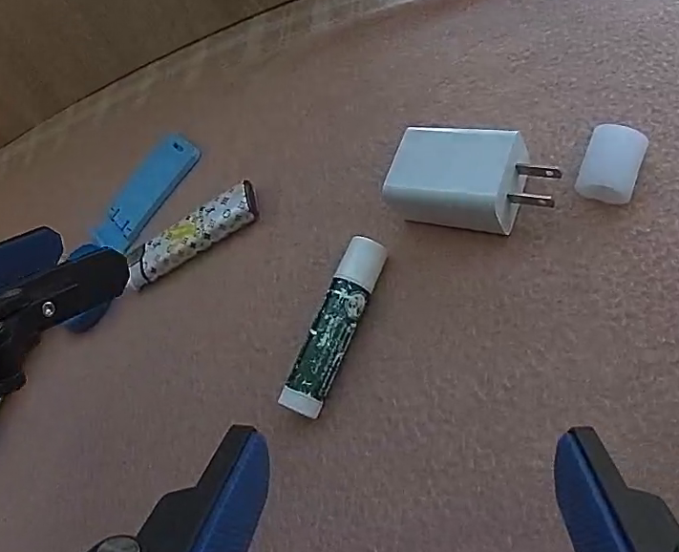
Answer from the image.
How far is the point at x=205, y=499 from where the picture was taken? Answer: roughly 9.2 cm
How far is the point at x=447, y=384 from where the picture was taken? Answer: roughly 20.0 cm
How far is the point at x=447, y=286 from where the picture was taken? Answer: roughly 21.6 cm
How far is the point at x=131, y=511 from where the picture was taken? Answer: roughly 24.2 cm
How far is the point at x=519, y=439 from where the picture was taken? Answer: roughly 17.9 cm
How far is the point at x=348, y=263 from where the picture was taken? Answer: roughly 22.3 cm
